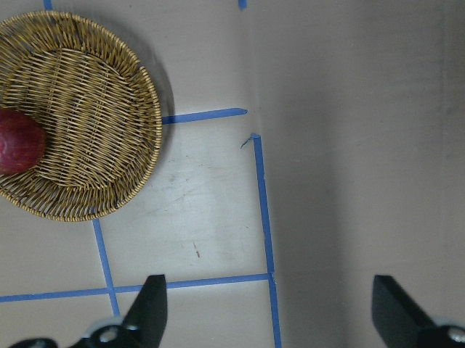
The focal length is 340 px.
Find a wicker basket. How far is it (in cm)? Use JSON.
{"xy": [70, 74], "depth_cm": 42.0}
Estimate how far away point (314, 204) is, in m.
0.457
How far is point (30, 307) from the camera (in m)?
0.510
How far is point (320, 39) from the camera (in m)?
0.406
